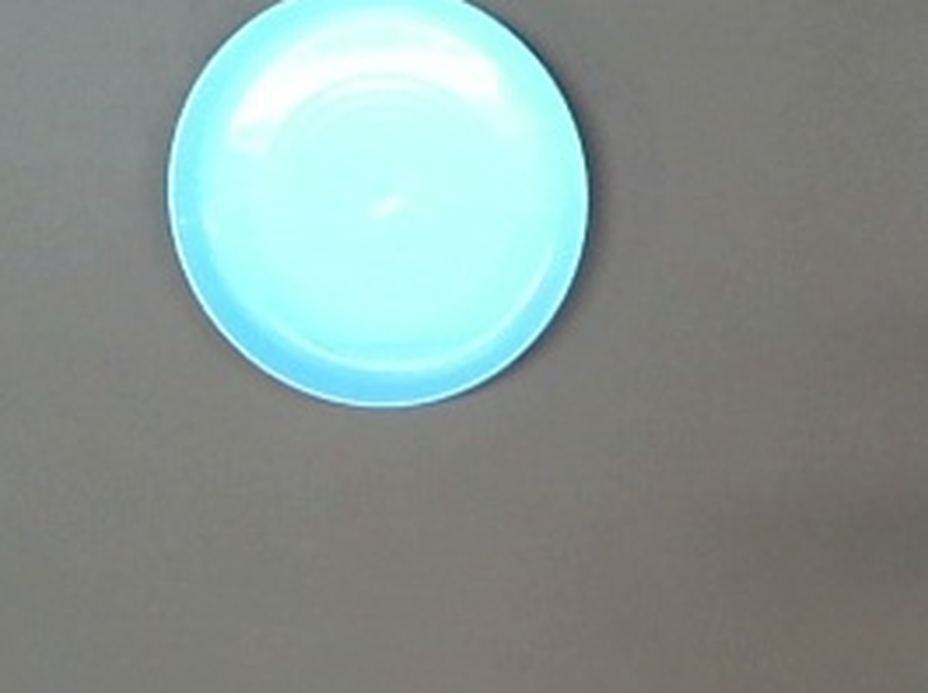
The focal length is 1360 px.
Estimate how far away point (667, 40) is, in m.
0.59
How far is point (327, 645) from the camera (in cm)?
65.1
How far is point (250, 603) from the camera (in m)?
0.65
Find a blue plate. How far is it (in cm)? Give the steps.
Location: (379, 162)
Edges: (169, 196), (586, 196)
Apparent size = 586 - 169 = 417 px
Physical size ≈ 18.4 cm
Distance from the camera = focal length × physical size / apparent size = 1360 × 18.4 / 417 = 60.0 cm
